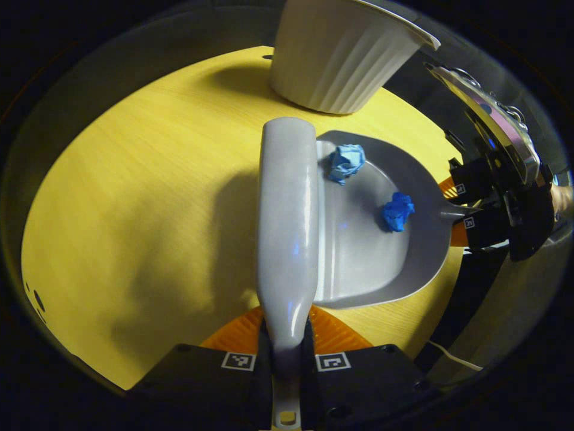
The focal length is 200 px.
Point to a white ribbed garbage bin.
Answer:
(339, 54)

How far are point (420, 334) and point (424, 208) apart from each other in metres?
0.218

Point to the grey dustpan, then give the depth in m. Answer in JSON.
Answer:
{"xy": [366, 263], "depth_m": 0.198}

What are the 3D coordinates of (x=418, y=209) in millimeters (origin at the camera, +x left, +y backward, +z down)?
(-179, -217, -11)

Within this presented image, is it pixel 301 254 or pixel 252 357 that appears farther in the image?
pixel 301 254

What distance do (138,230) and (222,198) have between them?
0.348 feet

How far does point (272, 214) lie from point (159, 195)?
15.8cm

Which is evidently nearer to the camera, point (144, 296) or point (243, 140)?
point (144, 296)

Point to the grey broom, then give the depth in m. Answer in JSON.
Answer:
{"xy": [288, 221], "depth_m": 0.098}

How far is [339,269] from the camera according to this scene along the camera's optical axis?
0.628 feet

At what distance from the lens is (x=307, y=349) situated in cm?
7.4

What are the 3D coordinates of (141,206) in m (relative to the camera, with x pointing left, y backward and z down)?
(0.164, -0.170, -0.012)

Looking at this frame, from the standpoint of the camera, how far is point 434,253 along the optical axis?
0.180 meters

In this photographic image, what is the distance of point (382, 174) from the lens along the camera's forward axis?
237 millimetres

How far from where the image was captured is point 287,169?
105 millimetres

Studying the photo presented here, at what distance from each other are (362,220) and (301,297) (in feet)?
0.498

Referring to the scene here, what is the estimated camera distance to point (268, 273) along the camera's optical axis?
3.63 inches

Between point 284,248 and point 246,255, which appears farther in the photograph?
point 246,255

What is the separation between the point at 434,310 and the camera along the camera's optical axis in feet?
0.632

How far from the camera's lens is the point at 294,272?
3.66 inches

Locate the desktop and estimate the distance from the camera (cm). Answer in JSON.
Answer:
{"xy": [144, 191], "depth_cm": 17.6}
